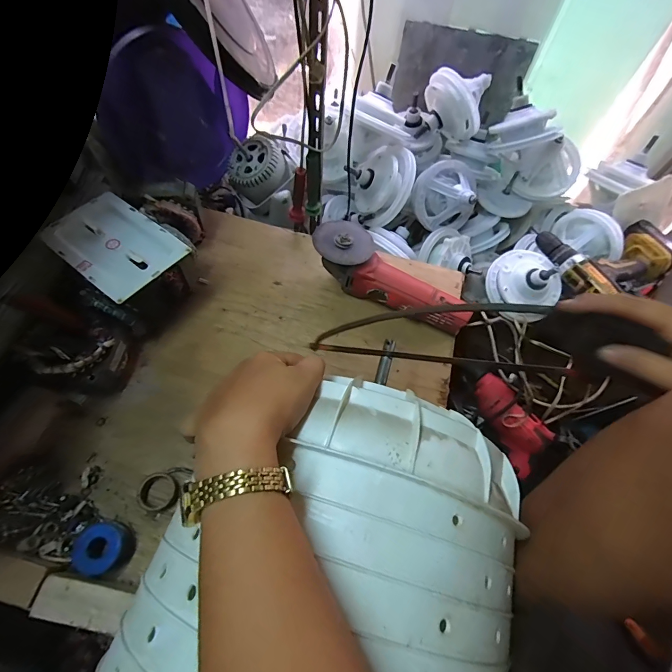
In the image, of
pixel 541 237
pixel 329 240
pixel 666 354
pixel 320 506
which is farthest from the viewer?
pixel 541 237

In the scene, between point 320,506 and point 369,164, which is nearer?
point 320,506

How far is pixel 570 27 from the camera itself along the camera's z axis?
73.5cm

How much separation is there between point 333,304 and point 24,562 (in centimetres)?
52.2

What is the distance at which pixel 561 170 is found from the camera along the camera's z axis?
0.835 m

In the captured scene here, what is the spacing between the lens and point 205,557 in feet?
0.605

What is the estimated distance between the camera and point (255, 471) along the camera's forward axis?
0.194 meters

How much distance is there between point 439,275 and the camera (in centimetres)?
69.4

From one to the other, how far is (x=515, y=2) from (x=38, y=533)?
133.8 cm

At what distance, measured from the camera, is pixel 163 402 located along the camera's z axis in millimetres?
547

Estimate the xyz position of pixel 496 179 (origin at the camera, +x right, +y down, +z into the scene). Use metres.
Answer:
(0.381, -0.373, 0.886)

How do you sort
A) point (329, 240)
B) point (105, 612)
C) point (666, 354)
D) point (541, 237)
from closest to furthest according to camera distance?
1. point (666, 354)
2. point (105, 612)
3. point (329, 240)
4. point (541, 237)

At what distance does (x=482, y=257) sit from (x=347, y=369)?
0.464 m

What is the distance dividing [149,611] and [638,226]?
99.7 centimetres

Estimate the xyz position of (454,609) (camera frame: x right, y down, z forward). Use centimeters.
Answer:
(6.9, 16.0, 21.8)

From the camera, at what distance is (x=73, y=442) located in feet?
1.676

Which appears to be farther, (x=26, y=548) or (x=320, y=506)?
(x=26, y=548)

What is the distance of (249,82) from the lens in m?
0.570

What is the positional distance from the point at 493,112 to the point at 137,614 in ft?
3.411

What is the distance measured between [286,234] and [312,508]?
58.7 centimetres

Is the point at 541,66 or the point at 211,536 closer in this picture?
the point at 211,536

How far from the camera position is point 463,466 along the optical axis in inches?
10.29

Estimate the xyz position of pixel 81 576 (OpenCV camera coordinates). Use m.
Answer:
(-0.290, 0.274, 0.424)
